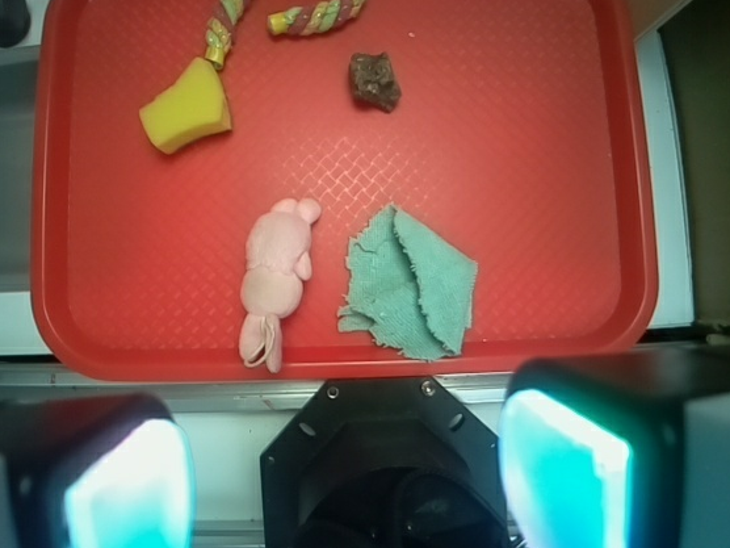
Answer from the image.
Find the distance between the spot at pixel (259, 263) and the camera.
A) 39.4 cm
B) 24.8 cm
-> B
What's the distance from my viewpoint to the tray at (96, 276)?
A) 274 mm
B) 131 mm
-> A
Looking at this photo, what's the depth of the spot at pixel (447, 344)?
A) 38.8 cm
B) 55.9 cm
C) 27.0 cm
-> C
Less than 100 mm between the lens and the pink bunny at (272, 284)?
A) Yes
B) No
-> B
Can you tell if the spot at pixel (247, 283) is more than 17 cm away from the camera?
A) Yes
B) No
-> A
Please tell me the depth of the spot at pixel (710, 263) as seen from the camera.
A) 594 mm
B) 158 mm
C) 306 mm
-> C
